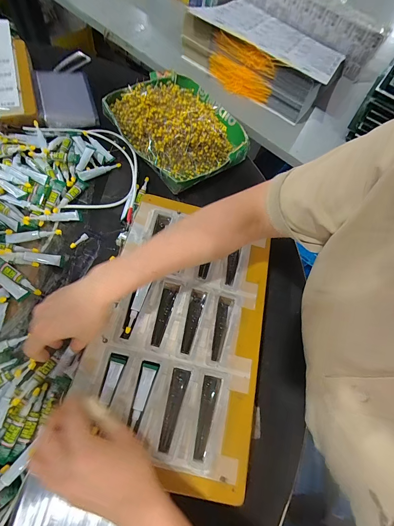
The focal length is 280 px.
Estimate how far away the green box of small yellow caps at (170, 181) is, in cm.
57.0
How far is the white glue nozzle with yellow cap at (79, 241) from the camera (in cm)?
45.3
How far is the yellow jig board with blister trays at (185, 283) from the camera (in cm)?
39.0
